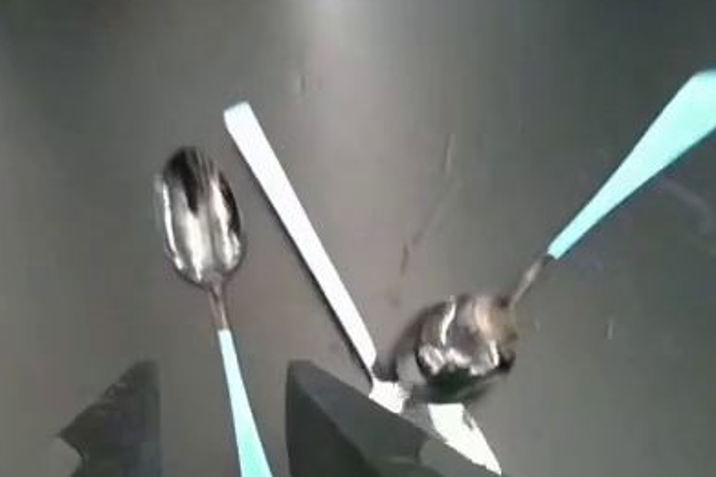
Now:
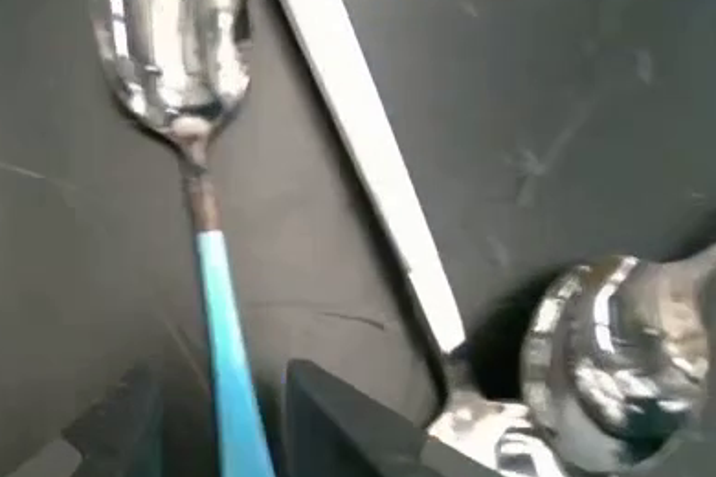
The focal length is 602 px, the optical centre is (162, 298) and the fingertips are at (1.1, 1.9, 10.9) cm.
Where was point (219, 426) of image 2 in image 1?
[238, 454]
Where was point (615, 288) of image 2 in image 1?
[451, 312]
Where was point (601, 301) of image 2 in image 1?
[444, 320]
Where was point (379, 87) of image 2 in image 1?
[319, 230]
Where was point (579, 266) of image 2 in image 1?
[439, 305]
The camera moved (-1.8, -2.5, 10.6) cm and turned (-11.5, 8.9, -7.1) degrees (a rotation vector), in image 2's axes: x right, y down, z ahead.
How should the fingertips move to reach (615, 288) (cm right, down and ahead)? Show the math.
Same point in image 1: (451, 312)
Lens distortion: small
With the camera's turn undone = (451, 312) rotated by (11.5, -8.9, 7.1) degrees = (349, 221)
Parallax in x = 349 - 615 = -266 px
Pixels from centre = 349 - 162 = 187 px
Depth = (focal length * move right - pixels from centre * move ahead) / parallax = (602 * (-1.8) - 187 * 10.6) / (-266) = (-1083.6 - 1982.2) / (-266) = -3065.8 / (-266) = 11.5 cm
Right of the camera = (x - centre x) * depth / focal length = (615 - 162) * 11.5 / 602 = 8.7 cm
Down from the camera = (y - centre y) * depth / focal length = (288 - 298) * 11.5 / 602 = -0.2 cm
Offset = (right, down, depth) - fingertips = (8.7, -0.2, 11.5) - (1.1, 1.9, 10.9) = (7.6, -2.1, 0.6) cm
If I closed now, would that point be between the fingertips? no
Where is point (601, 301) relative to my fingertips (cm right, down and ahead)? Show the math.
Same point in image 1: (444, 320)
Lens distortion: small
With the camera's turn undone = (444, 320) rotated by (11.5, -8.9, 7.1) degrees = (341, 228)
Parallax in x = 341 - 601 = -260 px
Pixels from centre = 341 - 162 = 179 px
Depth = (focal length * move right - pixels from centre * move ahead) / parallax = (602 * (-1.8) - 179 * 10.6) / (-260) = (-1083.6 - 1897.4) / (-260) = -2981 / (-260) = 11.5 cm
Right of the camera = (x - centre x) * depth / focal length = (601 - 162) * 11.5 / 602 = 8.4 cm
Down from the camera = (y - centre y) * depth / focal length = (301 - 298) * 11.5 / 602 = 0.1 cm
Offset = (right, down, depth) - fingertips = (8.4, 0.1, 11.5) - (1.1, 1.9, 10.9) = (7.3, -1.8, 0.6) cm
If I closed now, would that point be between the fingertips? no
